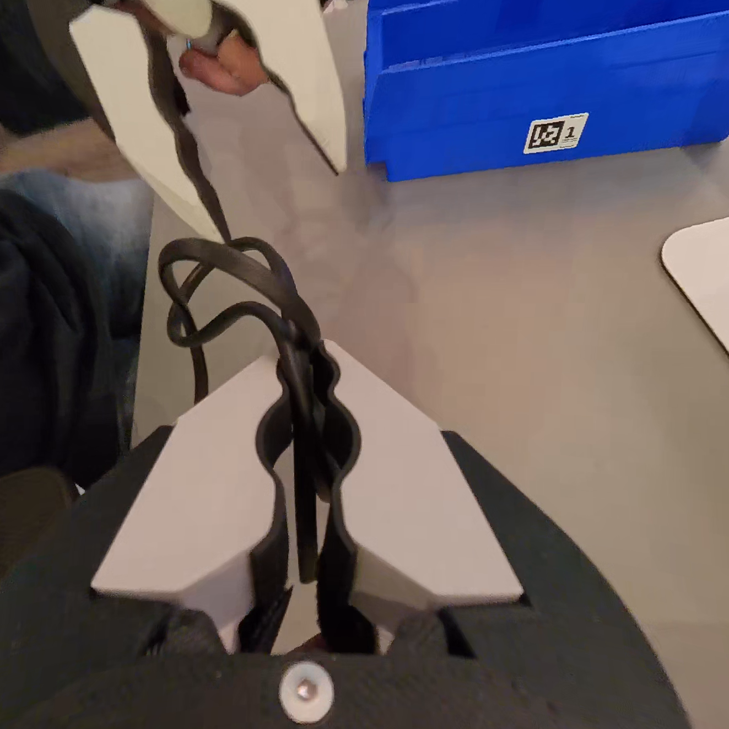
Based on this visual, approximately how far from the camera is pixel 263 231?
16.29 inches

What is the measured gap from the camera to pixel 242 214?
1.405ft

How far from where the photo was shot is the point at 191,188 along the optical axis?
0.17 m

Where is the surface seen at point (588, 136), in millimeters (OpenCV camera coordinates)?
(173, -181, 396)

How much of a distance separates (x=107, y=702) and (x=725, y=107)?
496mm

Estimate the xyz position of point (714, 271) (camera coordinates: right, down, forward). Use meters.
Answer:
(0.232, -0.061, 0.343)

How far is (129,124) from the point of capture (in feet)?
0.54

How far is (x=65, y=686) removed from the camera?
4.6 cm

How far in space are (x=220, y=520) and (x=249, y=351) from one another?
28.8cm

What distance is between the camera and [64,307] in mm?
366

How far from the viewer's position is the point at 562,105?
367mm

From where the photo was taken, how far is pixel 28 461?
11.29 inches

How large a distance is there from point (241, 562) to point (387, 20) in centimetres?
56.5

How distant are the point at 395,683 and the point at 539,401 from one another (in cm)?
28.0

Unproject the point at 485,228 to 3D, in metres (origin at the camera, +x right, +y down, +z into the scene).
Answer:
(0.093, -0.110, 0.389)

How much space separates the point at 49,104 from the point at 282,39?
24.8 cm

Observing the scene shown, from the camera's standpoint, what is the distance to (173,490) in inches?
2.92

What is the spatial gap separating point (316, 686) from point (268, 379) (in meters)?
0.07
